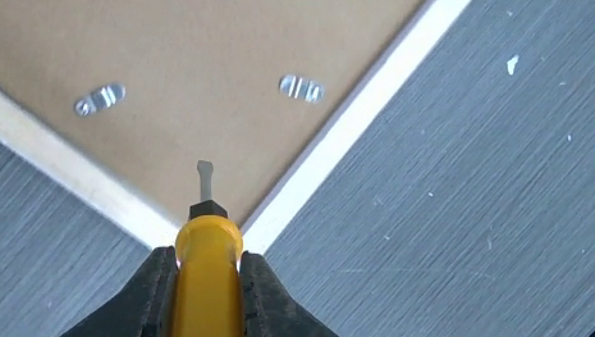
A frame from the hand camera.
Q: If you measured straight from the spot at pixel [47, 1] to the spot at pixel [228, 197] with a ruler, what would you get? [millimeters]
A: About 119 millimetres
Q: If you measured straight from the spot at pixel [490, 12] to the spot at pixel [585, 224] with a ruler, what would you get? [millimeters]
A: About 155 millimetres
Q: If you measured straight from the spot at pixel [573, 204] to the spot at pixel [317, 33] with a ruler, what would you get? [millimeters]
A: About 206 millimetres
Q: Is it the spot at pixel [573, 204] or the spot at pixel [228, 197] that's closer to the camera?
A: The spot at pixel [228, 197]
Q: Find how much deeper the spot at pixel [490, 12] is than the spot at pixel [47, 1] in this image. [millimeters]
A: About 94 millimetres
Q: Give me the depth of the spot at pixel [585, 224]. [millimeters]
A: About 374 millimetres
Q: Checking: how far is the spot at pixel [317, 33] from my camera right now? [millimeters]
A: About 267 millimetres
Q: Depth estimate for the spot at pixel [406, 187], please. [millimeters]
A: About 316 millimetres
